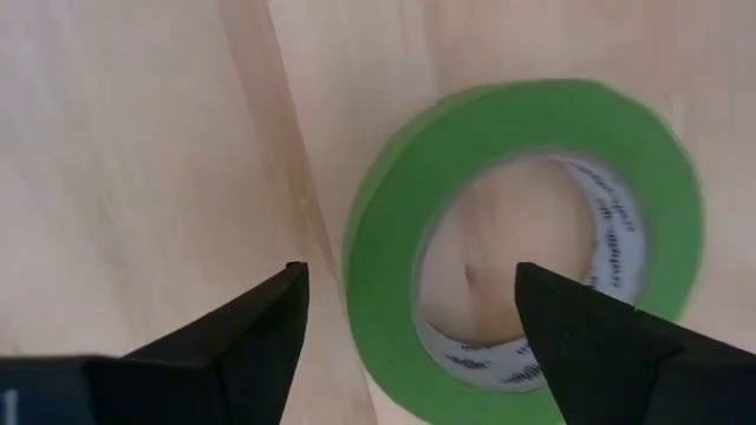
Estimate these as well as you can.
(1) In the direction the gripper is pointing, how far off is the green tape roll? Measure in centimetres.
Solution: about 1.9 centimeters
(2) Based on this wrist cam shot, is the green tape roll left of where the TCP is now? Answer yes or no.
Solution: no
